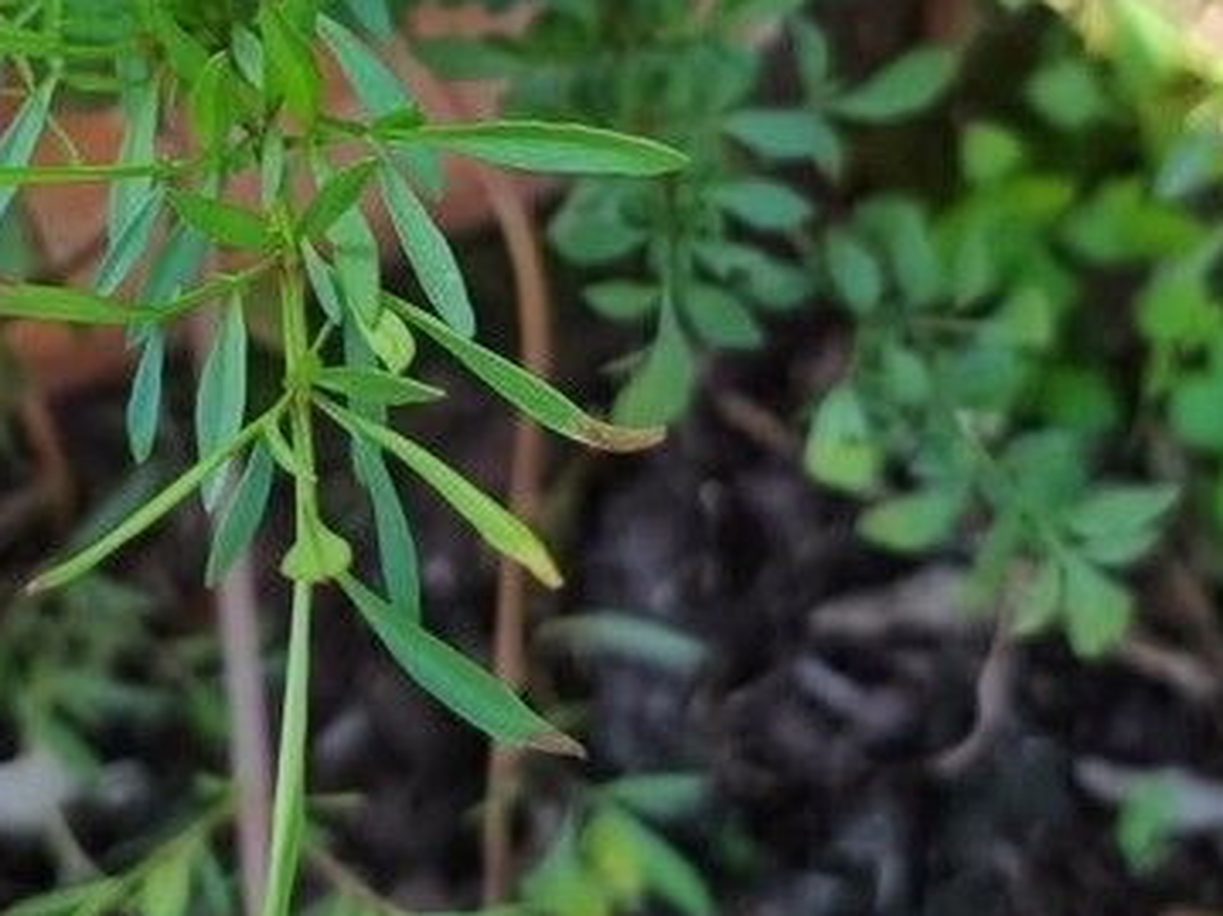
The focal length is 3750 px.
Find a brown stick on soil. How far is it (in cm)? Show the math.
Pixel: (522, 461)
Edge pixels: (407, 52), (509, 890)
Apparent size = √((509 − 407)² + (890 − 52)²) = 844 px
Actual size ≈ 15.9 cm
Depth = focal length × actual size / apparent size = 3750 × 15.9 / 844 = 70.6 cm
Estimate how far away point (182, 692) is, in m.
0.76
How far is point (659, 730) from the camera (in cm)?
75.6
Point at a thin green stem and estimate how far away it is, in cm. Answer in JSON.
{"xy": [291, 689], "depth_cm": 44.5}
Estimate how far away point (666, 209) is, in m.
0.67
